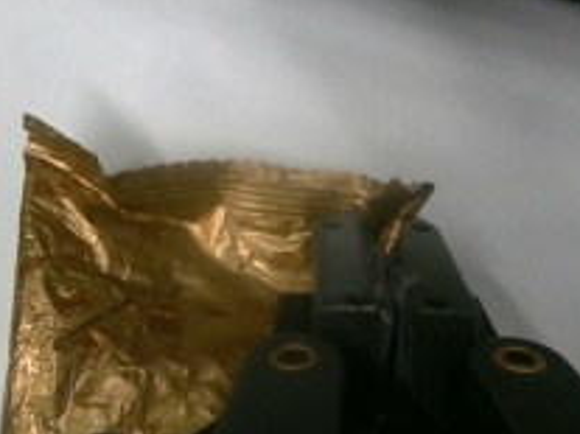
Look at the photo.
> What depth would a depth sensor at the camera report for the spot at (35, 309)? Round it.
Approximately 9cm
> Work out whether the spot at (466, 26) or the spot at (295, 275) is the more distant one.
The spot at (466, 26)
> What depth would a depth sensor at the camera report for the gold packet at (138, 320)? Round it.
Approximately 9cm
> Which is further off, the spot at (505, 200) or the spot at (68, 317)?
The spot at (505, 200)
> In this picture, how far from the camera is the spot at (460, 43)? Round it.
Approximately 12cm
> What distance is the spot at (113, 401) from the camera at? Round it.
Approximately 9cm
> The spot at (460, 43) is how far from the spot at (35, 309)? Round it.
Approximately 9cm
